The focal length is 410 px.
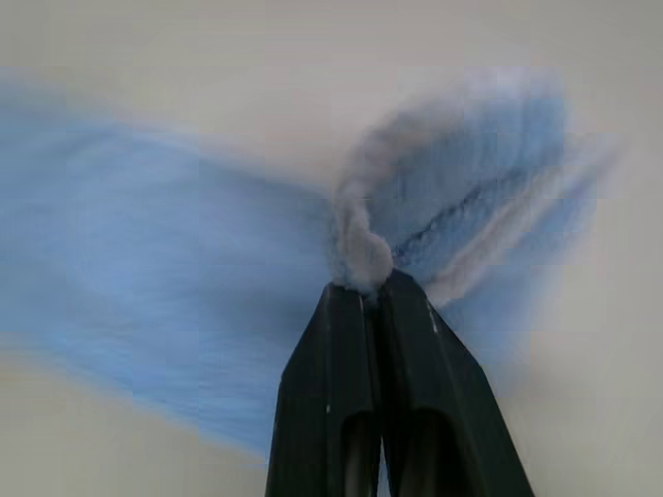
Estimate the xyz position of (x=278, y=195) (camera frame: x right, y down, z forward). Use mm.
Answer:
(-22, -24, 186)

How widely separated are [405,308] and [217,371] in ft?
0.345

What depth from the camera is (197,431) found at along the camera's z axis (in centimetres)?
14.0

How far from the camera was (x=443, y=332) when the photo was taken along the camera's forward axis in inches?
2.67

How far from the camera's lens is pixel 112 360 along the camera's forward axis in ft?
0.510

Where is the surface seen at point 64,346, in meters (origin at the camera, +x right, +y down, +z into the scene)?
(-0.102, 0.039, 0.158)

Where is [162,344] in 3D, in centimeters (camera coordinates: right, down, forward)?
(-6.4, 3.8, 15.9)

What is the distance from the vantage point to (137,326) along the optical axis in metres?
0.162

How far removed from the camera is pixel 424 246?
0.106 meters

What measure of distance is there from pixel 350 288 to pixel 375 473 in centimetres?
3.1

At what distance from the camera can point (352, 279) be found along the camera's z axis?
79 millimetres

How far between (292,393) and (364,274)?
2.8 cm

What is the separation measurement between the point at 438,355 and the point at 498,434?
1.3 centimetres

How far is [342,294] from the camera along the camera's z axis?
0.075 m

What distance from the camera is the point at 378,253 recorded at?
8.4cm

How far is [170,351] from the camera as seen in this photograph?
0.158m
